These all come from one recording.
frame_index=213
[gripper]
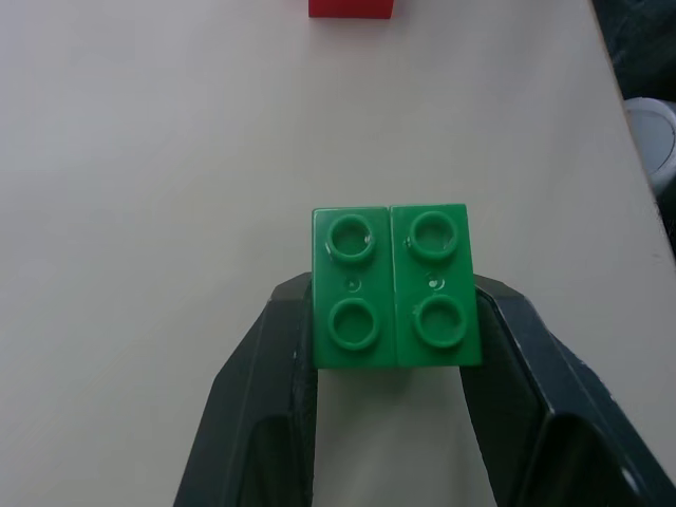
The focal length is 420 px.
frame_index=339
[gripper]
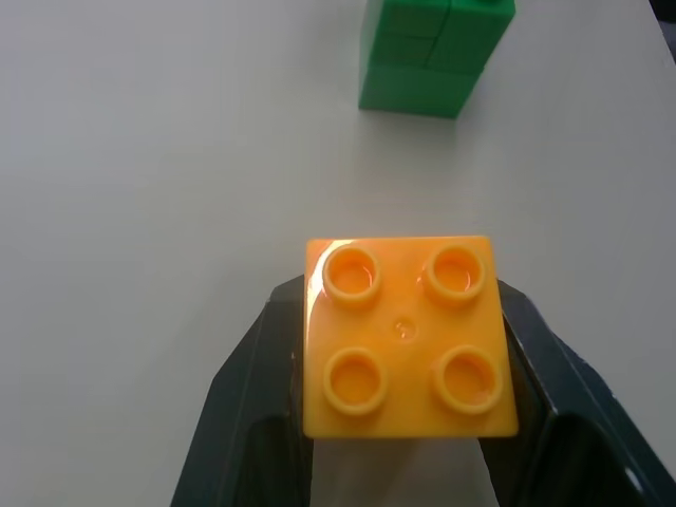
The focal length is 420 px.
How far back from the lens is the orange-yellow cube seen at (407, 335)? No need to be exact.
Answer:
3 inches
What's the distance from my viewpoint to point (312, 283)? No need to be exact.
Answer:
3 inches
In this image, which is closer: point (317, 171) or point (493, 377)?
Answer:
point (493, 377)
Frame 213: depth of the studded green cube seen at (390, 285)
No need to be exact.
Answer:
3 inches
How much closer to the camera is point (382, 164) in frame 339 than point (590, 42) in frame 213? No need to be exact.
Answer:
1 inch
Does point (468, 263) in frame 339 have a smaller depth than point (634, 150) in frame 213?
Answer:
yes
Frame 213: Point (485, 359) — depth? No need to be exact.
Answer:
3 inches
